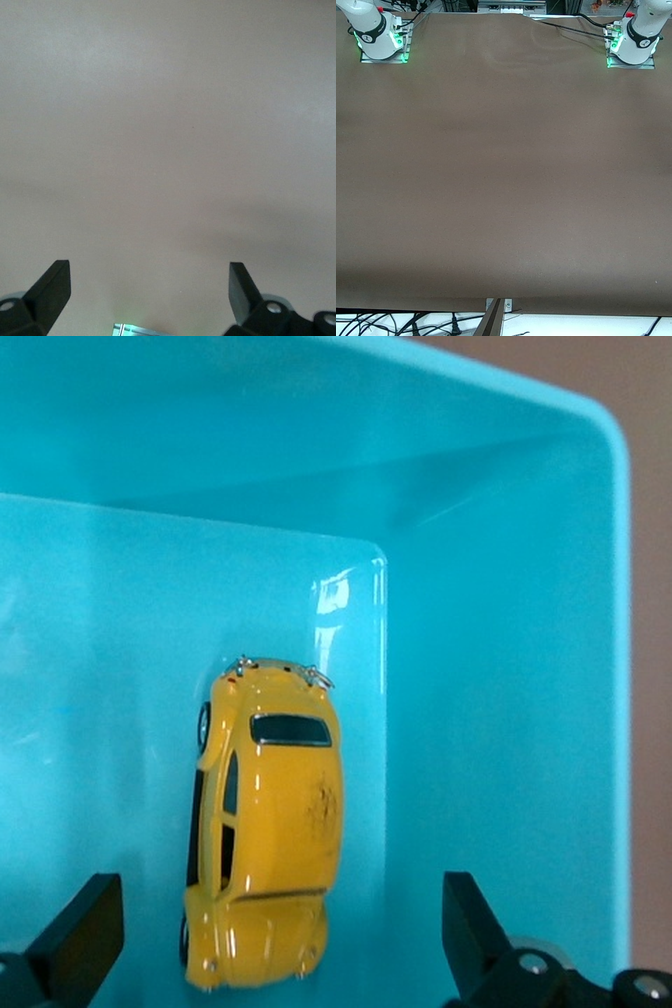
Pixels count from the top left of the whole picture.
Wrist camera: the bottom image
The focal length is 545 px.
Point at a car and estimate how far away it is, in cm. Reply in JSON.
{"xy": [263, 819], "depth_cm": 14.8}
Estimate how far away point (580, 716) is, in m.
0.14
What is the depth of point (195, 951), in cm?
15.1
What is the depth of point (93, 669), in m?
0.16
